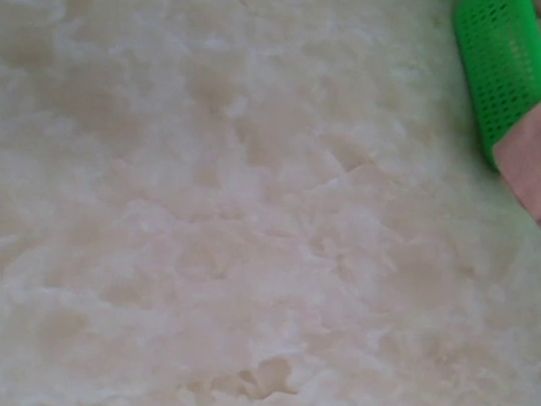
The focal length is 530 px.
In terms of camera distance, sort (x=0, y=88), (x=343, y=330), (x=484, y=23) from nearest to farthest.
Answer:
(x=0, y=88) < (x=343, y=330) < (x=484, y=23)

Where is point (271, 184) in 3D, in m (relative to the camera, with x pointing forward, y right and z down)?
(0.405, 0.000, -0.013)

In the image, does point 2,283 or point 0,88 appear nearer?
point 2,283

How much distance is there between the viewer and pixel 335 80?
47.1 cm

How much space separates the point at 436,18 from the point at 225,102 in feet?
0.903

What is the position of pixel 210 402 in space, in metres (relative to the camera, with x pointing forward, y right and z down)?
(0.326, -0.038, 0.128)

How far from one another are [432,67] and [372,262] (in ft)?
0.731

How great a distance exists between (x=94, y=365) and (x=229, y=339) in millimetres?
90

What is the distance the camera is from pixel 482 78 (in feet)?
1.714

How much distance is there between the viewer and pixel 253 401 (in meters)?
0.339

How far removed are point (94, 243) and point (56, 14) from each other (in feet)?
0.555

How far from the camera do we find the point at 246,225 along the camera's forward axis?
1.255ft

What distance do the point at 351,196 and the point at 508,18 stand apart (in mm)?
210

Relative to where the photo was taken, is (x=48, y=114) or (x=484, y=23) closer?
(x=48, y=114)

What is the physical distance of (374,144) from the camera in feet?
1.531

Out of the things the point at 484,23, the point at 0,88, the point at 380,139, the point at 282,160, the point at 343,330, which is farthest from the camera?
the point at 484,23

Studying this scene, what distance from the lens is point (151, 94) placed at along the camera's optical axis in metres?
0.384

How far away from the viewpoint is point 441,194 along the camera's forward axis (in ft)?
1.588

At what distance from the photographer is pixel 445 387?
0.415m

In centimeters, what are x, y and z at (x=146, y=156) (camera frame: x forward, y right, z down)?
(36.5, -8.7, -3.2)

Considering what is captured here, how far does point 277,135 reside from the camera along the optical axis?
1.387 feet

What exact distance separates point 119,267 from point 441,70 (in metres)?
0.377

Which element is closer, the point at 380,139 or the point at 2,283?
the point at 2,283
